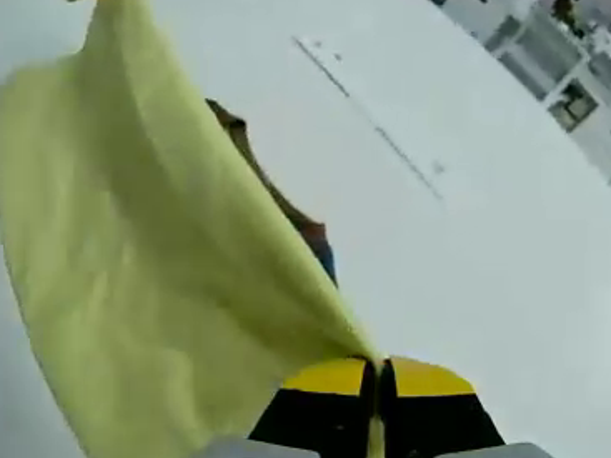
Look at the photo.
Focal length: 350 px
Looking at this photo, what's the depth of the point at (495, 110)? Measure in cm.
around 53.1 cm
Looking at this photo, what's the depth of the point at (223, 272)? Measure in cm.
around 15.7 cm
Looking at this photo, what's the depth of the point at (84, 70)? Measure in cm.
around 18.5 cm
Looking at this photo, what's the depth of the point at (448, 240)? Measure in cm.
around 31.8 cm
